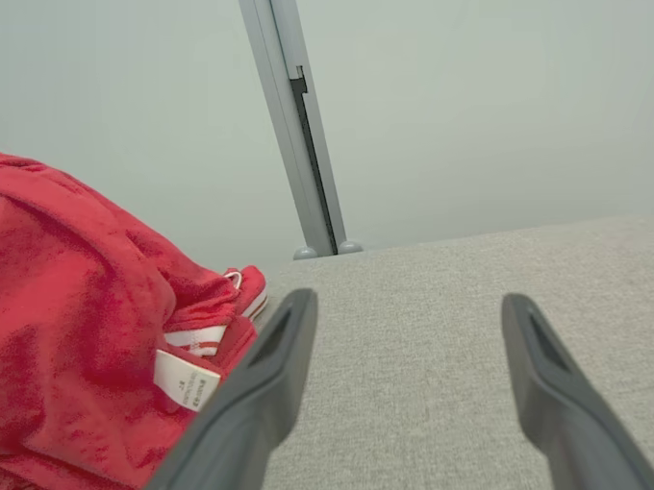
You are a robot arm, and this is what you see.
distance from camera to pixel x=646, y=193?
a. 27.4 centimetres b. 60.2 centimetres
b.
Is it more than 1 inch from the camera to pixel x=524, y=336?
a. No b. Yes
b.
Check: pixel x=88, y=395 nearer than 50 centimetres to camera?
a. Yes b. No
a.
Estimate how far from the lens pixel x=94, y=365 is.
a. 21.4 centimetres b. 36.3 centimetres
a.
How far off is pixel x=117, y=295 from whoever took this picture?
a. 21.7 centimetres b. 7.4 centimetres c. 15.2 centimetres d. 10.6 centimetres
a.
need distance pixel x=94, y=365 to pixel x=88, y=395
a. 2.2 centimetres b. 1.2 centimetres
b.
